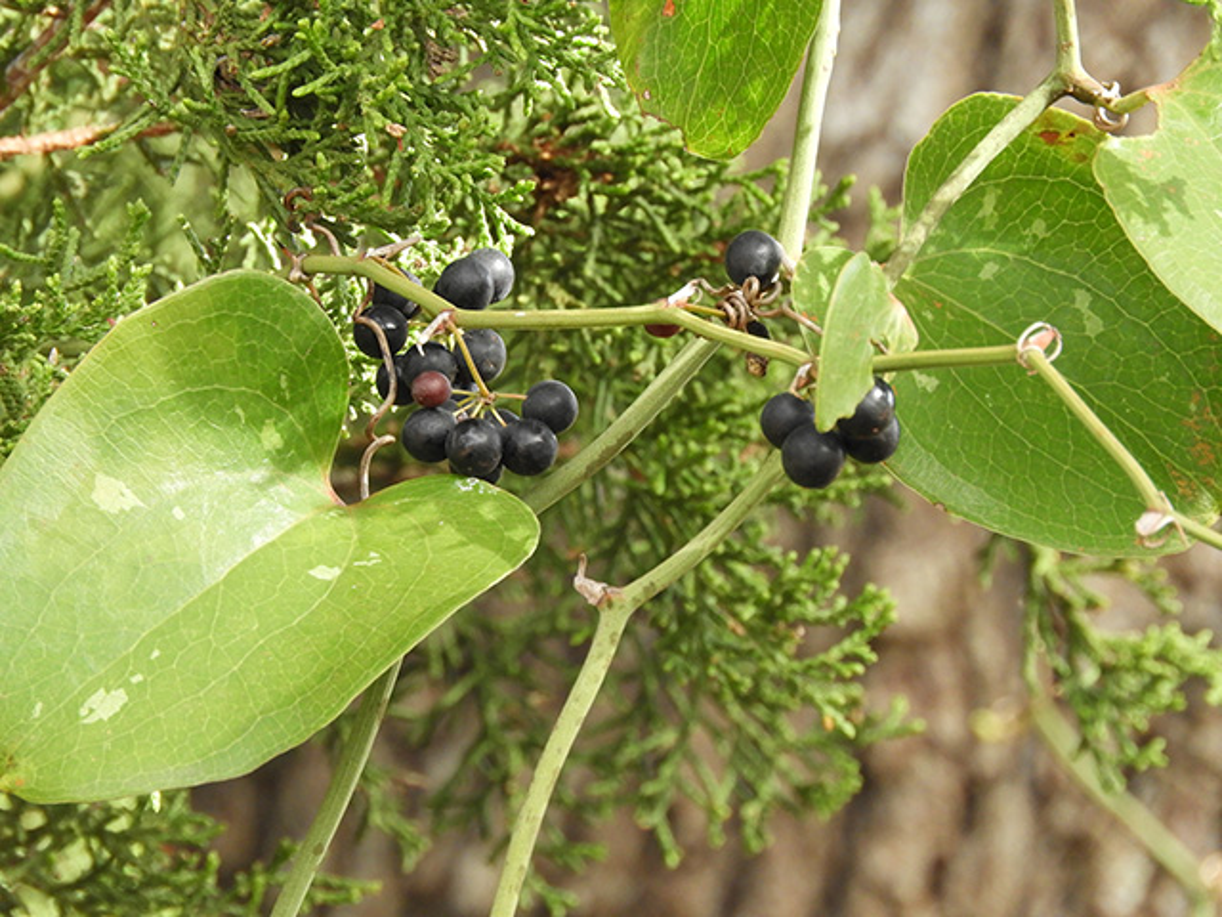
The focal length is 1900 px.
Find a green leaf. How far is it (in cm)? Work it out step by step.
Pixel: (856, 337)
Opposite edges: (829, 428), (875, 264)
Apparent span = √((875 - 829)² + (428 - 264)²) = 170 px
Real span ≈ 2.0 cm
Depth = focal length × real span / apparent span = 1900 × 2.0 / 170 = 22.4 cm
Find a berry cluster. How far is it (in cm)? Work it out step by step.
Pixel: (464, 381)
Opposite edges: (409, 276), (524, 474)
Apparent span = √((524 - 409)² + (474 - 276)²) = 229 px
Real span ≈ 3.1 cm
Depth = focal length × real span / apparent span = 1900 × 3.1 / 229 = 25.7 cm
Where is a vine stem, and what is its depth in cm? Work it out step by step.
Pixel: (692, 551)
Opposite edges: (493, 910), (837, 0)
Apparent span = √((837 - 493)² + (910 - 0)²) = 973 px
Real span ≈ 13.3 cm
Depth = focal length × real span / apparent span = 1900 × 13.3 / 973 = 26.0 cm
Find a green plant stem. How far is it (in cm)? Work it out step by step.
Pixel: (554, 316)
Opposite edges: (302, 266), (806, 354)
Apparent span = √((806 - 302)² + (354 - 266)²) = 512 px
Real span ≈ 6.6 cm
Depth = focal length × real span / apparent span = 1900 × 6.6 / 512 = 24.5 cm
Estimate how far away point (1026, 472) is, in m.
0.274
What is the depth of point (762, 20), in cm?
27.3
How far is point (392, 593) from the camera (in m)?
0.236
